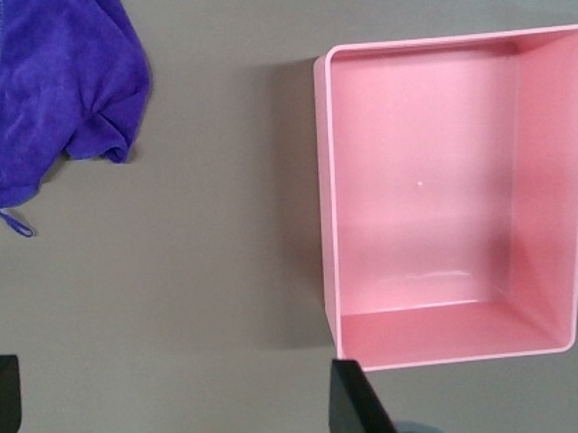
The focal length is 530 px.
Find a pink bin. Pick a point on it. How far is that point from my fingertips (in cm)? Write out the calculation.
Where the fingertips would meet: at (180, 369), depth: about 16.4 cm
Pink bin: at (452, 140), depth: about 57.9 cm
Ahead = object depth - fingertip depth = 57.9 - 16.4 = 41.5 cm
Right of the fingertips: about 27.2 cm
Down from the fingertips: about -10.0 cm
Total distance = sqrt(ahead^2 + right^2 + down^2) = sqrt(41.5^2 + 27.2^2 + (-10.0)^2) = 50.6 cm
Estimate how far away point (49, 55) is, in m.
0.541
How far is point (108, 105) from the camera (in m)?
0.552
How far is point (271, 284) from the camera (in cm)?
61.2
